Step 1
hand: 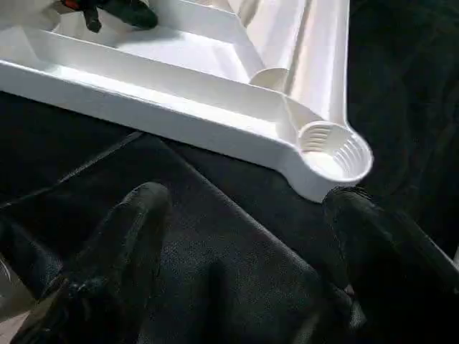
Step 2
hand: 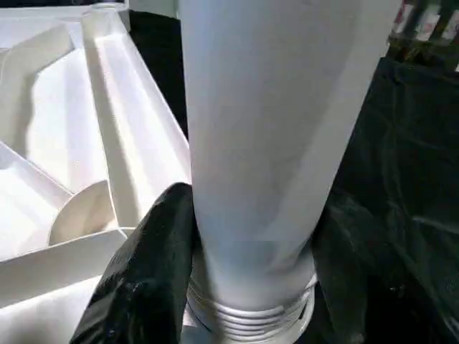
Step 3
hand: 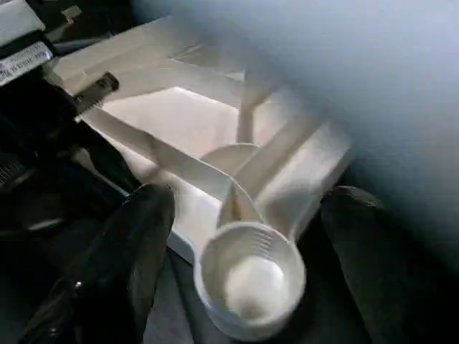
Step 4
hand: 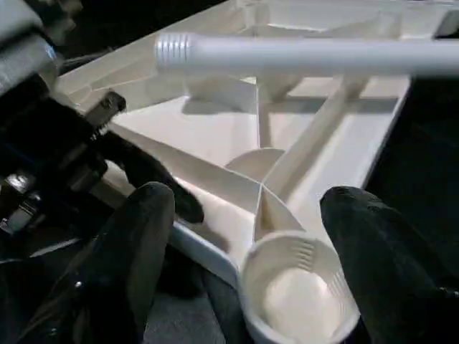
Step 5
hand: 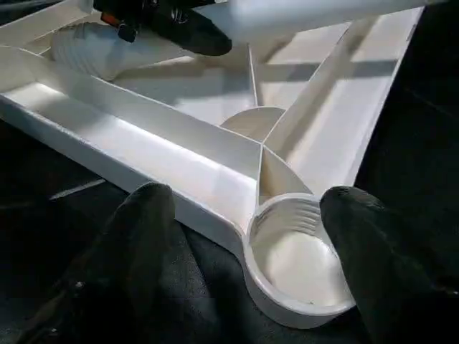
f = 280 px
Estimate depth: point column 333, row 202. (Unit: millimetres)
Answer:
92
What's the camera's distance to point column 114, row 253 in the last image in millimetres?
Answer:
68
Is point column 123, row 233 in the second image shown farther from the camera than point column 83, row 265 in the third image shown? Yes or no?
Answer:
yes
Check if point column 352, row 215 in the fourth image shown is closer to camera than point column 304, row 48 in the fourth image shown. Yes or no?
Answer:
yes
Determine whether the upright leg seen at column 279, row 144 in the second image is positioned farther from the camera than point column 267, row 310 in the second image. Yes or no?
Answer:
no
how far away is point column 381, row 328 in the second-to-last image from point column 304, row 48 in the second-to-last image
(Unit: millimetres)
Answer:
250
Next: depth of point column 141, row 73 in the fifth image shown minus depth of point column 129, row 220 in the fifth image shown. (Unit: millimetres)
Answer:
207
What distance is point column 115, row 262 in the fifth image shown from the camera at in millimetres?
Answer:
66
